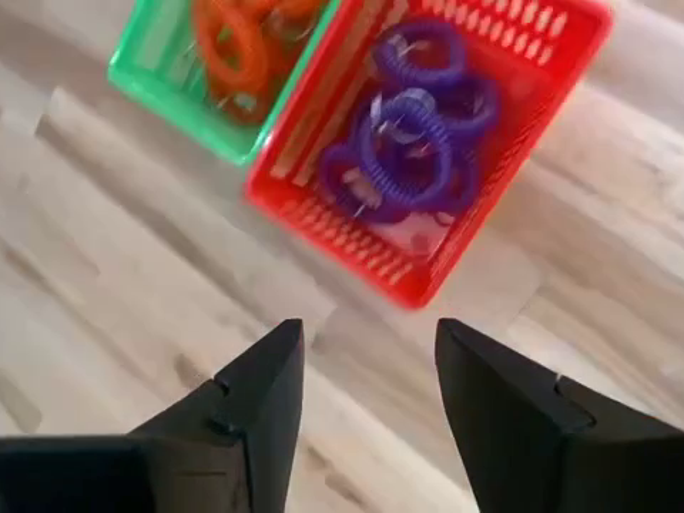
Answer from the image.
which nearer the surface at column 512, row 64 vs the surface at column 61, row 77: The surface at column 512, row 64.
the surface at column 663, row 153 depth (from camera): 9.2 inches.
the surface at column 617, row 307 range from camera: 9.5 inches.
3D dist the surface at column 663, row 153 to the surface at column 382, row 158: 5.5 inches.
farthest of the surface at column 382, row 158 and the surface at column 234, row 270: The surface at column 234, row 270.
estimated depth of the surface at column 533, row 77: 9.6 inches.
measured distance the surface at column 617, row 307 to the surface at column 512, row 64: 5.4 inches.
